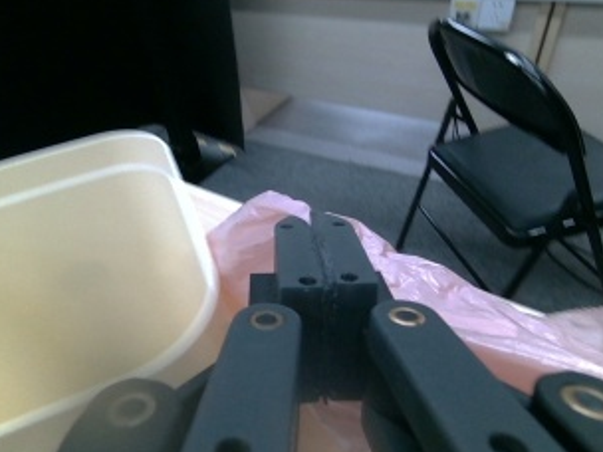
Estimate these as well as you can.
[INFO] farther from lens, the surface at (413, 16) or the surface at (568, 177): the surface at (413, 16)
[INFO] measured depth of the surface at (129, 36): 1.6 metres
[INFO] the surface at (512, 131) camera range: 1.2 metres
[INFO] depth to the surface at (455, 14): 1.3 metres
[INFO] the surface at (266, 18) distance from viewpoint: 1.7 metres
[INFO] the surface at (369, 199) depth value: 1.7 metres
